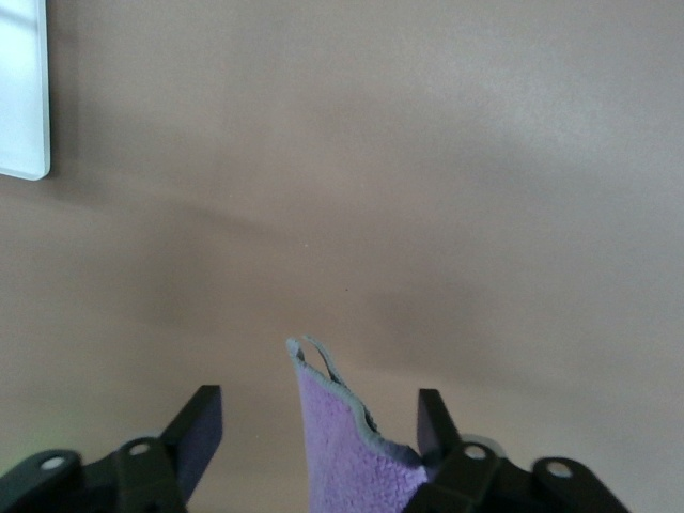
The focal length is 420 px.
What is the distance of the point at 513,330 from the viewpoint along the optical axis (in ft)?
1.454

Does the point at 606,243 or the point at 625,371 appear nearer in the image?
the point at 606,243

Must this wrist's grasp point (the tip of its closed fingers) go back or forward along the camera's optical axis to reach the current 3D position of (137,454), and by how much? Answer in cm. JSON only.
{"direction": "back", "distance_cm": 5.7}

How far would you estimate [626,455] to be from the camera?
57.2 centimetres

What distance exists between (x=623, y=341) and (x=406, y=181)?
0.331m

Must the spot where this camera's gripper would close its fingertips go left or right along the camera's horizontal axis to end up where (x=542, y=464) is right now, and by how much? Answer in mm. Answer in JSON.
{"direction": "right", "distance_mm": 60}

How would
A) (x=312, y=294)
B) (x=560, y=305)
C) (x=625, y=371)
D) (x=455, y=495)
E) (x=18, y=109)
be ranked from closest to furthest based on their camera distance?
(x=455, y=495) < (x=18, y=109) < (x=312, y=294) < (x=560, y=305) < (x=625, y=371)

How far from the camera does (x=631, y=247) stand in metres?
0.408

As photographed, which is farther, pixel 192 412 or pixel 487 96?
pixel 487 96

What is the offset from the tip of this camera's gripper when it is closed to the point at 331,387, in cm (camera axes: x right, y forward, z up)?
(0.4, 2.3, 0.5)

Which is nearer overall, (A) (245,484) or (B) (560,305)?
(B) (560,305)

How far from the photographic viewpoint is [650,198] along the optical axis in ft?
1.258

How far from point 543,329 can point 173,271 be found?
1.253ft

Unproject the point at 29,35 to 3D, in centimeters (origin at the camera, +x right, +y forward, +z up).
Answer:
(-20.9, 27.2, 14.9)

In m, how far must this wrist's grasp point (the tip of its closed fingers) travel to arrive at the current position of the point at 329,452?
0.024

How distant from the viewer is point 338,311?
0.408m

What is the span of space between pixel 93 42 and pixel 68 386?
1.078ft

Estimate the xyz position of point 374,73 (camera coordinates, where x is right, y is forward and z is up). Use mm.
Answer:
(22, 309, 141)

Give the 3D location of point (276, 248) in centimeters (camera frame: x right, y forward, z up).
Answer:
(-6.1, 36.9, 1.1)

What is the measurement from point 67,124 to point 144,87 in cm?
6.5

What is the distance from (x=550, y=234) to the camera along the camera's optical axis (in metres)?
0.391

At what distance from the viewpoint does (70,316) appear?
0.381m

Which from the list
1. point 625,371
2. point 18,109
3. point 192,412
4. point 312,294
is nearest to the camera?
point 192,412

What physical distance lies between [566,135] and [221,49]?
283 mm

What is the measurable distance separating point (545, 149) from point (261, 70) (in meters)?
0.241

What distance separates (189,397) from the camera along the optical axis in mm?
441

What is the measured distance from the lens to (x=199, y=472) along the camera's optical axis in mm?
134
